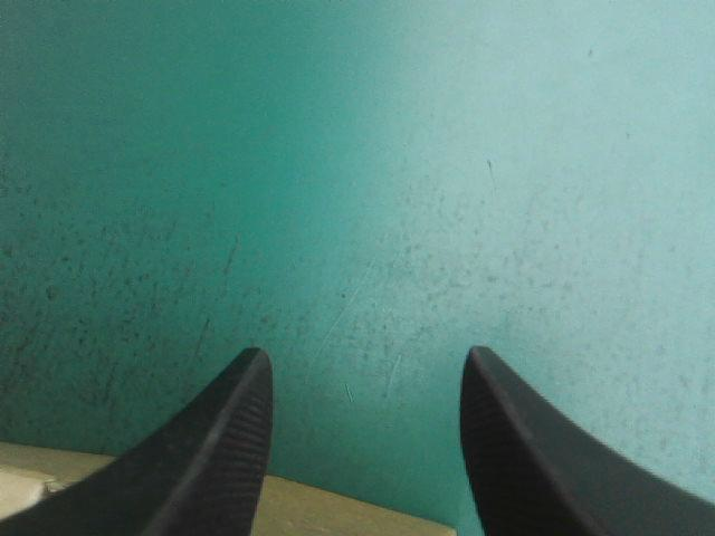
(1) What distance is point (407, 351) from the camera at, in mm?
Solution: Depth: 318 mm.
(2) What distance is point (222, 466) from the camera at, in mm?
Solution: Looks like 86 mm.
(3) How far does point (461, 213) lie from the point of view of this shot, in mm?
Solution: 329 mm or so.
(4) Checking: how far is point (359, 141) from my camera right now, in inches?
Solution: I'd say 13.9 in.
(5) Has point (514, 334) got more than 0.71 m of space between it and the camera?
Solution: no
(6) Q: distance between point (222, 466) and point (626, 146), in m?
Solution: It's about 0.302 m.
